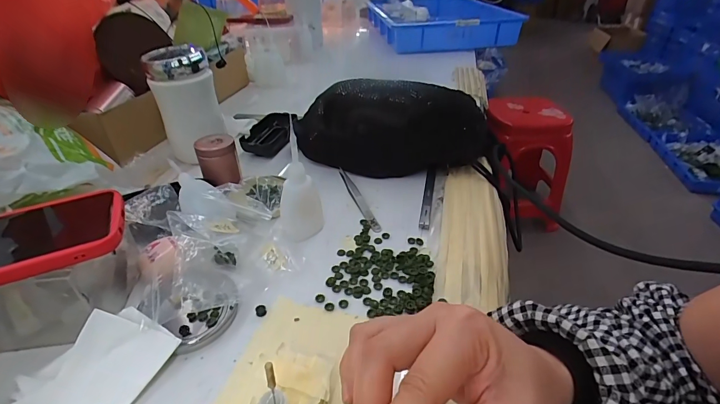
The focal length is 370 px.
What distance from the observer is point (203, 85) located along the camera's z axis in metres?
0.470

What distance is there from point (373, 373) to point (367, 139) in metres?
0.362

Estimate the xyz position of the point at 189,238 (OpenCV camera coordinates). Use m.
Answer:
(-0.145, 0.031, 0.312)

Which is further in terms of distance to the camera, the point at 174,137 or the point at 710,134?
the point at 710,134

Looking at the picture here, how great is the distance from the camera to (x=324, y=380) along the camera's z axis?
0.223 m

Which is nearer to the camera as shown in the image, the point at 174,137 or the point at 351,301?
the point at 351,301

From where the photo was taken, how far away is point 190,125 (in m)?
0.475

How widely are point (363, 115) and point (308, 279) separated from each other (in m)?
0.226

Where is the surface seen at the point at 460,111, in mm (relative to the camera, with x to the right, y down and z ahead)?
(126, -114, 460)

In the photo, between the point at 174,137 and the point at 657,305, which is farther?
the point at 174,137

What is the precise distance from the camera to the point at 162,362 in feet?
0.868

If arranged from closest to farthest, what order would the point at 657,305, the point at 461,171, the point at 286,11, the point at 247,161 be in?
the point at 657,305
the point at 461,171
the point at 247,161
the point at 286,11

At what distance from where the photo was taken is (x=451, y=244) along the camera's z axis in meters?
0.362

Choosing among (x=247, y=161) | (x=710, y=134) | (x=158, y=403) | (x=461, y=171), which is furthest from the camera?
(x=710, y=134)

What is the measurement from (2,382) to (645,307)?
490mm

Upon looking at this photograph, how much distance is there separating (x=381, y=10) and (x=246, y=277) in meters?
1.124

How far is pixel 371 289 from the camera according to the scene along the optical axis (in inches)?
12.81

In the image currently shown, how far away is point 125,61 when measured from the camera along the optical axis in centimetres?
50.8

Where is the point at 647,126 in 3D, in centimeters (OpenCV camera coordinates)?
(180.2, -47.2, 229.9)

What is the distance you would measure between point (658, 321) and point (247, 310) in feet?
1.085

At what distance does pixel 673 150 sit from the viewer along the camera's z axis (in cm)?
203.4

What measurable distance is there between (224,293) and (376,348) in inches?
7.51

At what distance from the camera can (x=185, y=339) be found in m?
0.288
